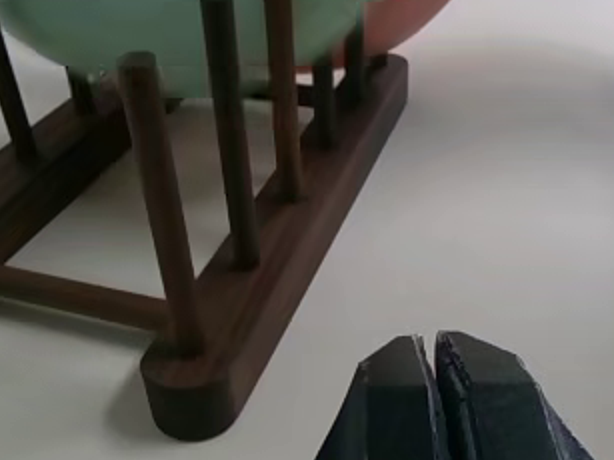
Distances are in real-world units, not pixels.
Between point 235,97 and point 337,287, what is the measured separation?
0.078 m

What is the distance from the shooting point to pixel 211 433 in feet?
0.683

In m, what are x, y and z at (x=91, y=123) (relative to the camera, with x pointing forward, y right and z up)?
(0.329, -0.087, 0.043)

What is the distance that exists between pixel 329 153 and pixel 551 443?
238 mm

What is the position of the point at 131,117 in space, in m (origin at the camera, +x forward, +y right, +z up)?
(0.181, -0.039, 0.025)

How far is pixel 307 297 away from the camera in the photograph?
259mm

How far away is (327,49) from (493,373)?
0.209 metres

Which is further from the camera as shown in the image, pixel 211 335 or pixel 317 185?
pixel 317 185

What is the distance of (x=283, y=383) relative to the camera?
22.6cm

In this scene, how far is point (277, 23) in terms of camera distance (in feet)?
0.792

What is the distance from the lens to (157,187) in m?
0.187

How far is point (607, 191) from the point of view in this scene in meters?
0.302

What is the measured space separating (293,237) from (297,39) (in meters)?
0.064

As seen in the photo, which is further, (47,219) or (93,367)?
(47,219)

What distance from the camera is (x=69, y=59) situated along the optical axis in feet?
0.959

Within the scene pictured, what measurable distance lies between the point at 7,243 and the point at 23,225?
0.034 feet

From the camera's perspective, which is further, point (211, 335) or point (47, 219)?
point (47, 219)

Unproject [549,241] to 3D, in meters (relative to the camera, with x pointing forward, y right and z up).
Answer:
(0.277, 0.086, -0.004)

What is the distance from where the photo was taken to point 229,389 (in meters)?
0.208

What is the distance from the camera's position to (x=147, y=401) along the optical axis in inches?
8.79

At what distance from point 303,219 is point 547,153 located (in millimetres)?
122
